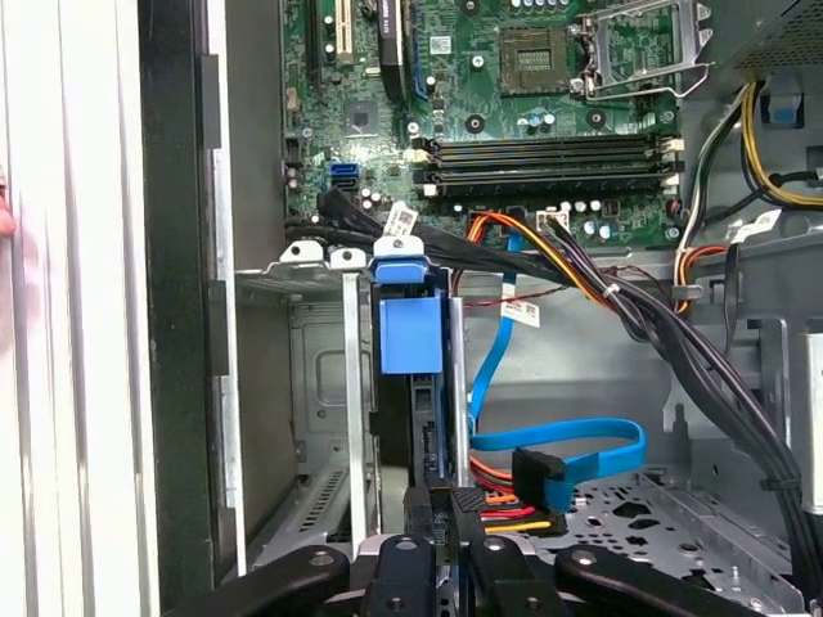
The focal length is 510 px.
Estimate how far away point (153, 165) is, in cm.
16.5
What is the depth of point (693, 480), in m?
0.315
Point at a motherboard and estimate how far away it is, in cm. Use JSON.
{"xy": [446, 108], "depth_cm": 32.0}
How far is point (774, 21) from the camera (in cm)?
23.9
